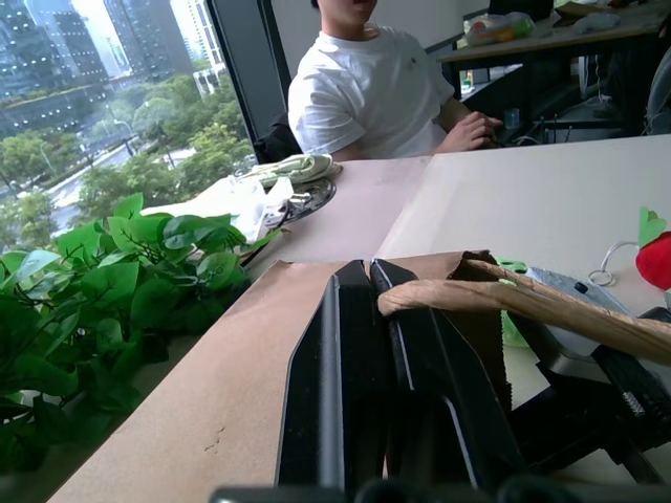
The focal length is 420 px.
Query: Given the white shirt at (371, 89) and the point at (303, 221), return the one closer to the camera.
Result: point at (303, 221)
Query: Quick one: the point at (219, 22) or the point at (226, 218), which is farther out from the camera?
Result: point at (219, 22)
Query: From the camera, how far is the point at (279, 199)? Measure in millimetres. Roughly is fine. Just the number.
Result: 604
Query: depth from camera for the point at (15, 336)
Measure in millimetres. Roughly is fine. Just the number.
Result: 330
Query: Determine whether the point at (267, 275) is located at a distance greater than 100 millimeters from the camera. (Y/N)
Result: Y.
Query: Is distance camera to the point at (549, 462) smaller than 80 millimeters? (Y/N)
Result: N.
